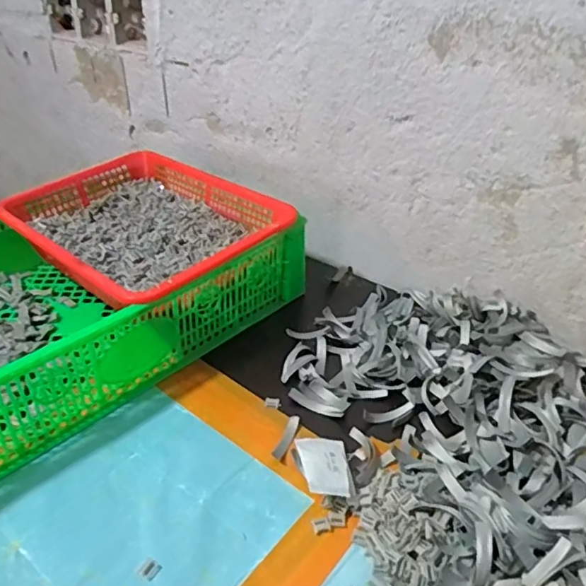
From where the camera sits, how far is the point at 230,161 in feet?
2.580

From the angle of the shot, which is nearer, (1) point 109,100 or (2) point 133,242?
(2) point 133,242

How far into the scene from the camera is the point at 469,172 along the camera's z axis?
0.582 meters

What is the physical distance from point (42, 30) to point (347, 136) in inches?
24.78

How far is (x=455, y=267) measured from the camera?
0.636 metres

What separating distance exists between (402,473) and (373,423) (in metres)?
0.064

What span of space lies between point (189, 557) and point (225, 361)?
8.48 inches

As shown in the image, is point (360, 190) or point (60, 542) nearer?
point (60, 542)

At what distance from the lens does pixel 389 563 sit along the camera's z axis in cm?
38.8

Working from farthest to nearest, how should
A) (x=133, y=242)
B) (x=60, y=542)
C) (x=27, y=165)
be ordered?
(x=27, y=165) → (x=133, y=242) → (x=60, y=542)

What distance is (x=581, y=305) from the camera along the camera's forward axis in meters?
0.572

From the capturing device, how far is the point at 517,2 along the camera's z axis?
1.624 ft

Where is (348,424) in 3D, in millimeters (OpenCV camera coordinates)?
(50, 118, 502)

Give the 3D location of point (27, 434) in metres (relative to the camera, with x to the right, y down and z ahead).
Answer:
(-0.226, 0.120, 0.462)

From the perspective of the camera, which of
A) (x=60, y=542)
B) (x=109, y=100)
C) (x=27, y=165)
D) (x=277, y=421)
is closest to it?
(x=60, y=542)

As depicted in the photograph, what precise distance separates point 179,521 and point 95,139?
0.781 m

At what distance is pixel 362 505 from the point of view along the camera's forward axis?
427 mm

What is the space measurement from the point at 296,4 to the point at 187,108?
244mm

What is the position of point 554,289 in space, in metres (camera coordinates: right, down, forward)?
(0.263, -0.003, 0.581)

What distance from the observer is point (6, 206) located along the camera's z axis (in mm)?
642

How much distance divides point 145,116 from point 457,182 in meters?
0.517

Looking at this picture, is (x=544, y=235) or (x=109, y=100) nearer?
(x=544, y=235)

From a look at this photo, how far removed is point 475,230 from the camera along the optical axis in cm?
60.4
